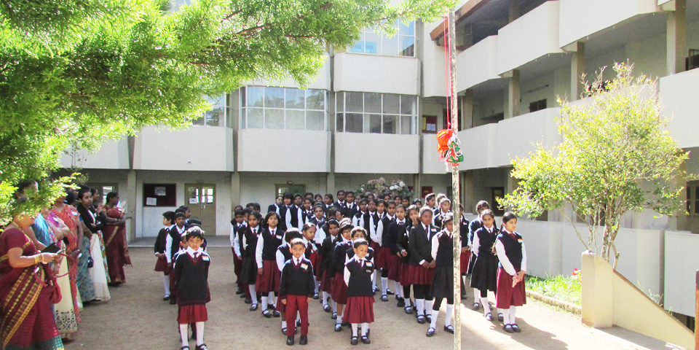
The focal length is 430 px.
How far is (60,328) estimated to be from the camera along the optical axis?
17.6 ft

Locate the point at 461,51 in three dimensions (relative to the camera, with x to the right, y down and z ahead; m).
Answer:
(4.27, -4.68, 16.44)

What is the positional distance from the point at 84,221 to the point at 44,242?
2807 mm

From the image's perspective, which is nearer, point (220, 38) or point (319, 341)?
point (220, 38)

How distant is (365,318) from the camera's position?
556cm

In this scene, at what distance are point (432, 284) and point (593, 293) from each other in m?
2.31

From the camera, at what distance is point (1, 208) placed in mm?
2770

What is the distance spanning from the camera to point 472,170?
55.9ft

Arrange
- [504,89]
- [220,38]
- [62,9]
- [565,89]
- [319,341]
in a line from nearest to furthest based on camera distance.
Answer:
[62,9] < [220,38] < [319,341] < [565,89] < [504,89]

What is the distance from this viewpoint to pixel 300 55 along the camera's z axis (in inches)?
173

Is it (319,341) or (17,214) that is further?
(319,341)

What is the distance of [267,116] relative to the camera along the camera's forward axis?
1666cm

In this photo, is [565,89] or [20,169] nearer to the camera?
[20,169]

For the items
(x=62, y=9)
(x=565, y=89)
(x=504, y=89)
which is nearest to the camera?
(x=62, y=9)

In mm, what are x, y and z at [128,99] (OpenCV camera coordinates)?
(-1576, -538, 3090)

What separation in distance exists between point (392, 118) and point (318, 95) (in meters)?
3.14

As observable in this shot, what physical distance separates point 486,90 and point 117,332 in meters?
15.0

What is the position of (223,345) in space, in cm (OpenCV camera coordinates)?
(-159, 214, 544)

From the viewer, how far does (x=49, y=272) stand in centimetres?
434

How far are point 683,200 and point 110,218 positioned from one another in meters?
10.9

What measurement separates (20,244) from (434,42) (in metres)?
15.9

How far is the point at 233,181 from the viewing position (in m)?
16.8

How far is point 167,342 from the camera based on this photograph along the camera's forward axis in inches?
220
